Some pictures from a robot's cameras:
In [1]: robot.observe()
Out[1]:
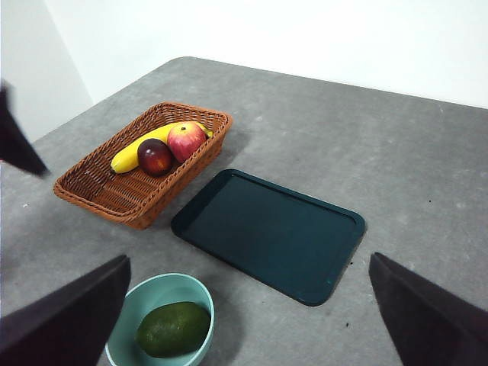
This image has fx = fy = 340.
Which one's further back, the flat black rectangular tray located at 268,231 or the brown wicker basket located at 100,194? brown wicker basket
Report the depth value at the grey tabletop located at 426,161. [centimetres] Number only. 58
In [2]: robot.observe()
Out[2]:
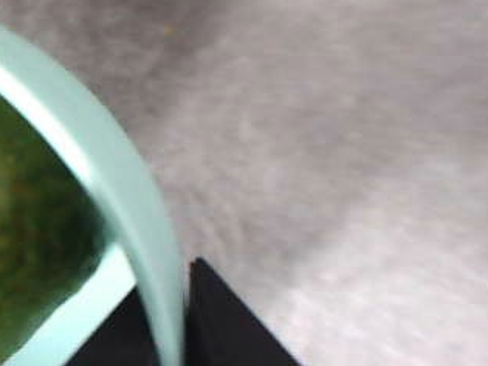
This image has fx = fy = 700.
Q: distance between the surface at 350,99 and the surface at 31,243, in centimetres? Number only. 7
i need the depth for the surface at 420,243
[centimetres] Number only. 15
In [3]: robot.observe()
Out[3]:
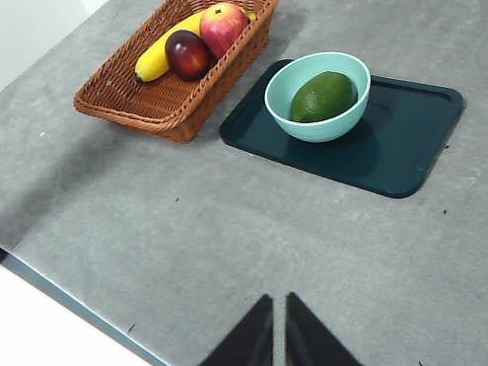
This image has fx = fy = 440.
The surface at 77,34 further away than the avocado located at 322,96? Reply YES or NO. YES.
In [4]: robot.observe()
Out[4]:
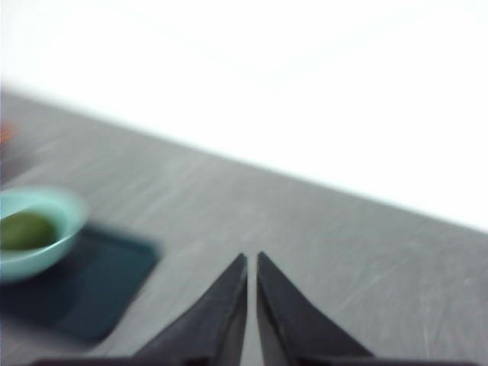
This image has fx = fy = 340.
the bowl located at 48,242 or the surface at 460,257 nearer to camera bowl located at 48,242
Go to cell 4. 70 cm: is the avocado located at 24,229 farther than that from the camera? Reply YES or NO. NO.
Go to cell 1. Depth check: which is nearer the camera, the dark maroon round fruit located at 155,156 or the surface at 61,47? dark maroon round fruit located at 155,156
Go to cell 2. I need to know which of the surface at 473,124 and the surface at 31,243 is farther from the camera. surface at 473,124
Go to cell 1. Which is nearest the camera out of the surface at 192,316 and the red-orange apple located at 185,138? surface at 192,316
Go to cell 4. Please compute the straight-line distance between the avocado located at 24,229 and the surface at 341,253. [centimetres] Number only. 45
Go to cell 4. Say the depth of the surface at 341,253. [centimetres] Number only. 58
